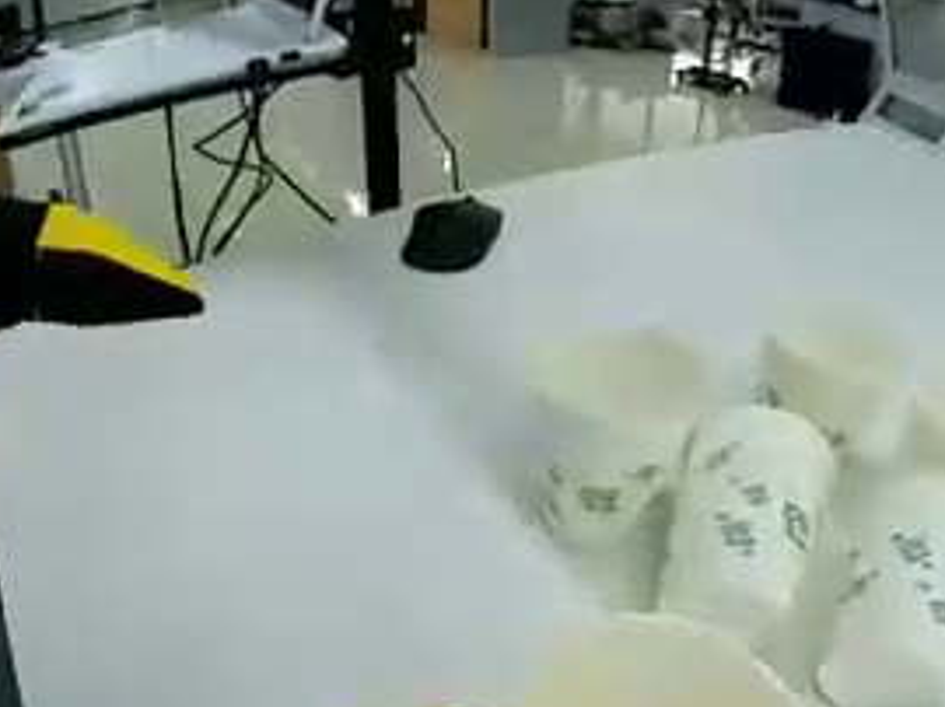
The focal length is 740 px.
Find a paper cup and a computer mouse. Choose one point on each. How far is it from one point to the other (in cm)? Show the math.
Paper cup: at (621, 397), depth: about 28.5 cm
Computer mouse: at (449, 232), depth: about 55.2 cm
Offset across the image: about 13.5 cm
Depth offset = 55.2 - 28.5 = 26.7 cm
Straight-line distance = sqrt(offset across the image^2 + depth offset^2) = sqrt(13.5^2 + 26.7^2) = 29.9 cm
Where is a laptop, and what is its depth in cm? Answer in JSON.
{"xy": [85, 92], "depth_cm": 48.4}
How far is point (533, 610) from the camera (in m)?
0.294
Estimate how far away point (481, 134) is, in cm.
335.3
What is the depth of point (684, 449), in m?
0.290
